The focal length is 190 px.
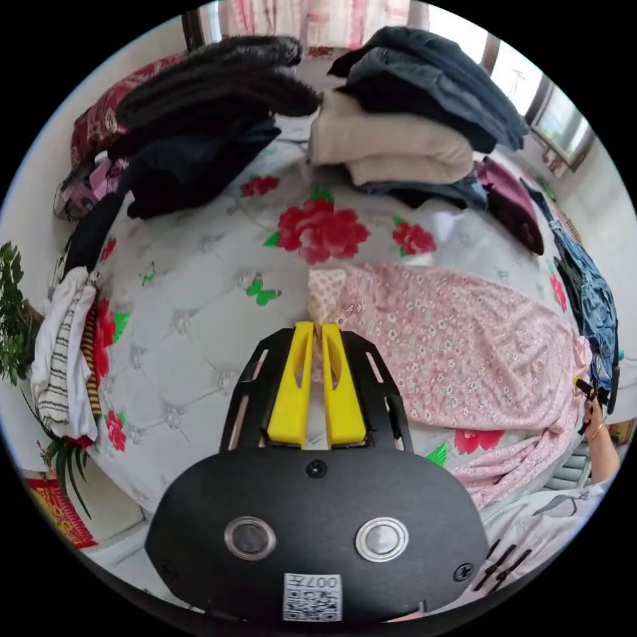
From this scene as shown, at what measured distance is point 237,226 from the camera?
0.288 meters

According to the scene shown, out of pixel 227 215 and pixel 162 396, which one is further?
pixel 227 215

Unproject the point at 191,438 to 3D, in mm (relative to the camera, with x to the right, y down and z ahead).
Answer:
(-186, 166, 201)

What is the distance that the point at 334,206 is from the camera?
0.978ft

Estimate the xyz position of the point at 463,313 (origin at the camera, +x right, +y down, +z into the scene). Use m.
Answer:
(0.219, -0.016, 0.237)

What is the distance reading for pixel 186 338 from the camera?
238mm

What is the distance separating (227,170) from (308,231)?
24.3cm

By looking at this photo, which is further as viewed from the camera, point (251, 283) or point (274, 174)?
point (274, 174)

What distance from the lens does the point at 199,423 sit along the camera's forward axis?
20.8 centimetres

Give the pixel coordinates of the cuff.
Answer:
(326, 292)

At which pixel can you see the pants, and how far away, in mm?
(464, 344), 228 mm

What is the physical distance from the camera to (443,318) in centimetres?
23.8

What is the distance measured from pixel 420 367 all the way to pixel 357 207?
0.287 meters

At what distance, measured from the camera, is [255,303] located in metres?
0.252

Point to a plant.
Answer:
(9, 312)

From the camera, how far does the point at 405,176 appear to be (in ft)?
0.824

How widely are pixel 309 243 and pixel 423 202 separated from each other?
0.267 meters

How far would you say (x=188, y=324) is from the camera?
0.244 metres
